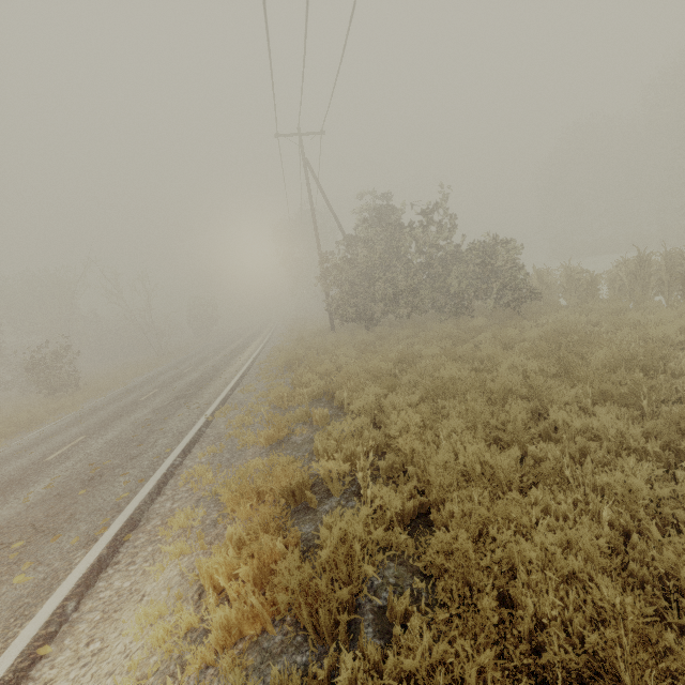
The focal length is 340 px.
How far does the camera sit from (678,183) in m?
29.5

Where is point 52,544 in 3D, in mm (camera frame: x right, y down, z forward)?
(-4012, 2796, 4746)

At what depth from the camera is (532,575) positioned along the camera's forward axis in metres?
2.71

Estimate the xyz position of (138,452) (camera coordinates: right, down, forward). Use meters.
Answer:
(-4.55, 2.45, 7.64)

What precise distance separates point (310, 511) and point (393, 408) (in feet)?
10.1

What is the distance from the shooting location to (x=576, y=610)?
254cm

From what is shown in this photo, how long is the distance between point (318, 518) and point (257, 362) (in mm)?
13756

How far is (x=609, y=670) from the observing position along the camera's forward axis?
2076 mm

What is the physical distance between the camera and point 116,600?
371 centimetres

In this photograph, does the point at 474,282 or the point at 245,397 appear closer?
the point at 245,397

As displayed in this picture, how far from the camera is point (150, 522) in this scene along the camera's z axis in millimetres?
5047

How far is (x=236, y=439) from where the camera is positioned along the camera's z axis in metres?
7.66

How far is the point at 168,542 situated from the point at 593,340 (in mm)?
8897

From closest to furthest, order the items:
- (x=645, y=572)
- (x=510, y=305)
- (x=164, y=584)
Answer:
(x=645, y=572)
(x=164, y=584)
(x=510, y=305)

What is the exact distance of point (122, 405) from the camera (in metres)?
13.2

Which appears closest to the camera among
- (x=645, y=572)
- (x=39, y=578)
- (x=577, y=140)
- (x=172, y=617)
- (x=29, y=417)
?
(x=645, y=572)

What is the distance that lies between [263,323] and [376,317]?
110 ft

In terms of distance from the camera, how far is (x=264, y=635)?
2.95 meters

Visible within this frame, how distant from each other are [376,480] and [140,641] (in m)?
3.10

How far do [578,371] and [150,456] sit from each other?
841cm

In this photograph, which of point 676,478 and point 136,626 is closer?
point 136,626

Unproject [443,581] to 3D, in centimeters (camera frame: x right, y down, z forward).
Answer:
(83, 196, 281)

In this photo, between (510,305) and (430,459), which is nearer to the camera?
(430,459)
